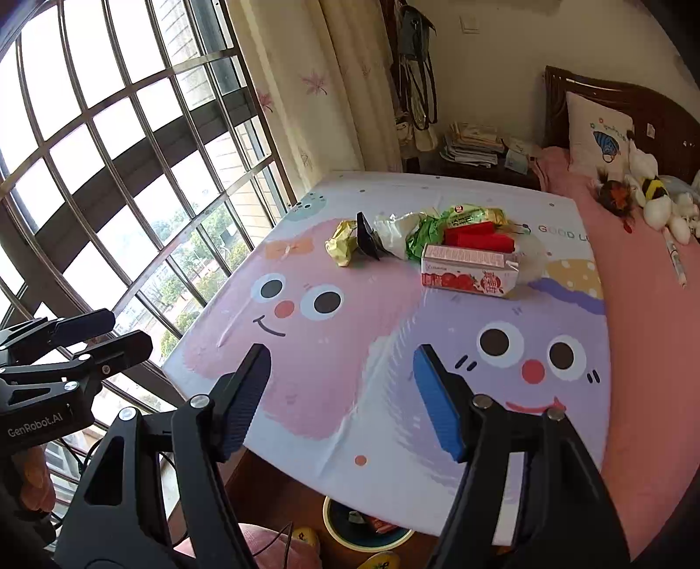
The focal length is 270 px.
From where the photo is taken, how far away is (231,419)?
0.240 ft

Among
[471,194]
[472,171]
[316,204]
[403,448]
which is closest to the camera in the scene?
[403,448]

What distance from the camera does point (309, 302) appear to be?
41.9 centimetres

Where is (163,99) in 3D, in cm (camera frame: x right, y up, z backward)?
(-43.5, 42.6, -43.1)

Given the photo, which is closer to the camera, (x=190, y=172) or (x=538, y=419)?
(x=538, y=419)

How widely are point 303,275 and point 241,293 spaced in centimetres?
12.0

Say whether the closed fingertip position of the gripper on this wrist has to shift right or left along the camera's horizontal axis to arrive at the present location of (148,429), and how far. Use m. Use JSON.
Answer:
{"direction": "left", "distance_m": 0.067}

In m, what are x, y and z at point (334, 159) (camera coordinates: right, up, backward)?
(-0.032, 0.330, -0.708)

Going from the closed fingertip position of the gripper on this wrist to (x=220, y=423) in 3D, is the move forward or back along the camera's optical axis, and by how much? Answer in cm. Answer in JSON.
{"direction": "back", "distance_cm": 6.1}

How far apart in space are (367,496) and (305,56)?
31.21 inches

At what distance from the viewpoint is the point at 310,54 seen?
46.5 centimetres

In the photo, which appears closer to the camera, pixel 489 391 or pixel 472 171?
pixel 489 391

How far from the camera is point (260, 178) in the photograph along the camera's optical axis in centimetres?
78.9

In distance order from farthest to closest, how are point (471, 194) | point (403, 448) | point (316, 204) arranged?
1. point (316, 204)
2. point (471, 194)
3. point (403, 448)

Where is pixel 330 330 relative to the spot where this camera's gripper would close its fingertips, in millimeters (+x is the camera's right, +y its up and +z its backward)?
(-23, -37, -246)

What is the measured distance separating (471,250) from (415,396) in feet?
0.67

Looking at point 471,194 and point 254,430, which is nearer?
point 254,430

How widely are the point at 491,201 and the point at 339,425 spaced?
50.4 centimetres

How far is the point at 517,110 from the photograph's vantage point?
0.97 metres

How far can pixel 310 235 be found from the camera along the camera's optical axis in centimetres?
53.5

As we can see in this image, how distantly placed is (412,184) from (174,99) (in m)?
0.63

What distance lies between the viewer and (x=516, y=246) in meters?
0.40

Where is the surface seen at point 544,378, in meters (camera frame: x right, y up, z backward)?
(0.245, -0.125, -0.251)

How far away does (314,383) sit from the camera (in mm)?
326

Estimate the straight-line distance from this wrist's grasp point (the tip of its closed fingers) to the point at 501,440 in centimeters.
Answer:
8.4

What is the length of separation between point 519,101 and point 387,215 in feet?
3.81

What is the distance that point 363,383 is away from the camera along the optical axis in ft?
1.03
